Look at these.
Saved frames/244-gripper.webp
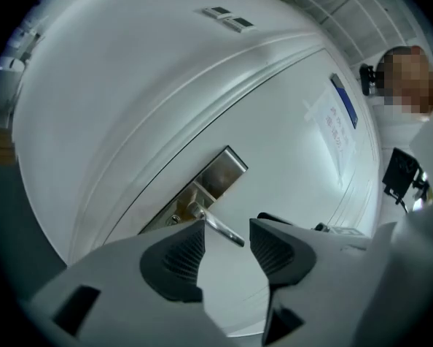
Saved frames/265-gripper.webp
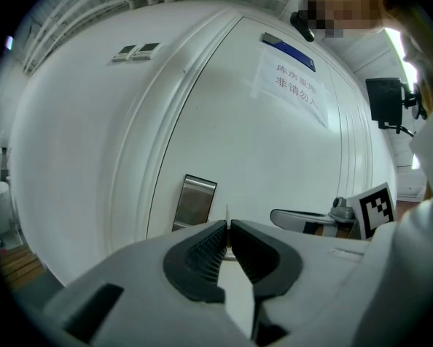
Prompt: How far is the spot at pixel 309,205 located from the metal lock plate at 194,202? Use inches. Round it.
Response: ~13 inches

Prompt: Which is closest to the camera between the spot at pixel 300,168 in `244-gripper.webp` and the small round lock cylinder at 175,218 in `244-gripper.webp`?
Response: The small round lock cylinder at 175,218 in `244-gripper.webp`

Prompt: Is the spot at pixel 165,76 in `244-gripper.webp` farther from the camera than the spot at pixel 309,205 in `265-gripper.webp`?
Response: No

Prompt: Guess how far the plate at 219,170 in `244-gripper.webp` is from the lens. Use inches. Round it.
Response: ~9 inches

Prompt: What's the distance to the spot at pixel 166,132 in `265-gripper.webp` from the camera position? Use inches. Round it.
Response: ~9 inches

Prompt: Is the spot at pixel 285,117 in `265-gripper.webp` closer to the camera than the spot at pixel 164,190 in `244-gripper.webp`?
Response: No

